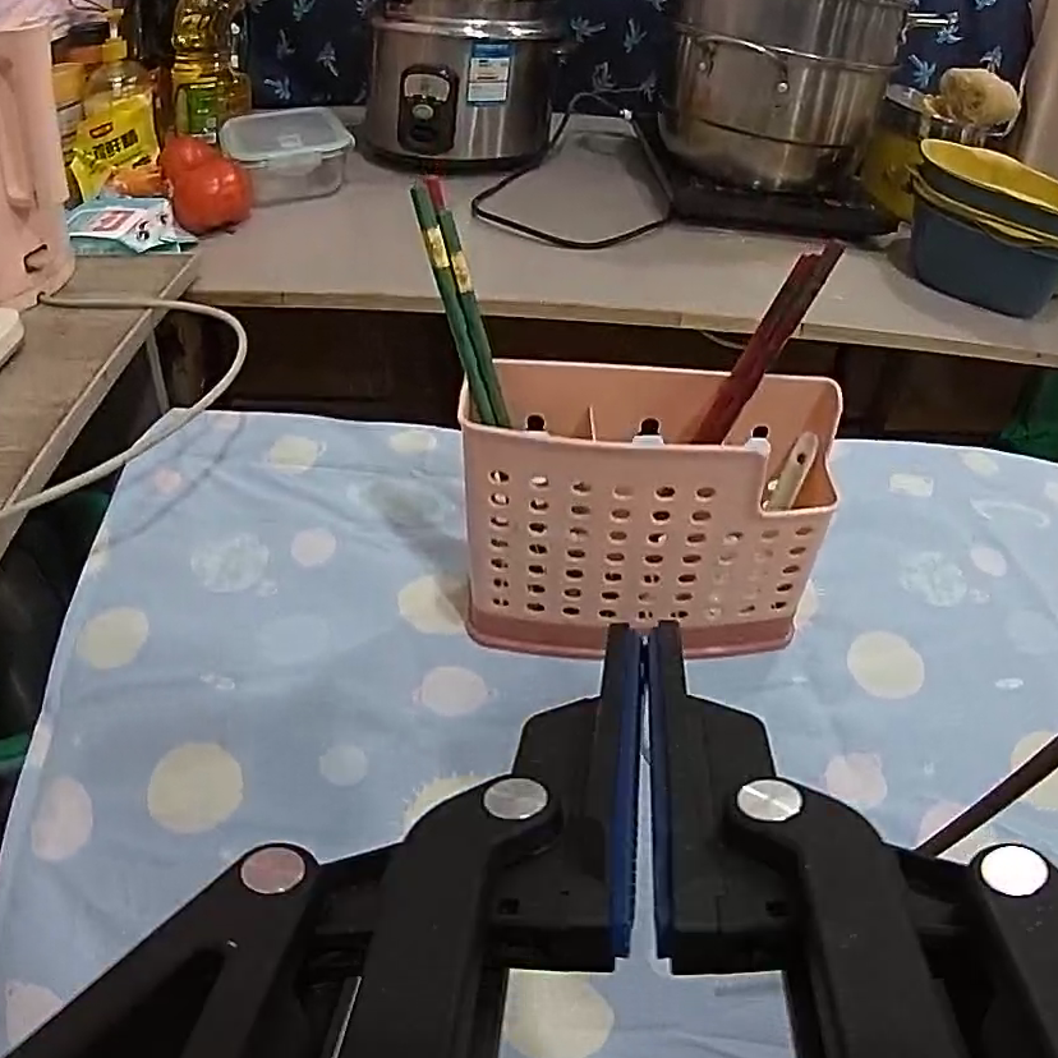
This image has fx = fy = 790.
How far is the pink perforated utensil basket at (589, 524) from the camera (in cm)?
39.0
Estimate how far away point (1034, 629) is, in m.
0.471
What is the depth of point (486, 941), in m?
0.059
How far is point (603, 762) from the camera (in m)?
0.088
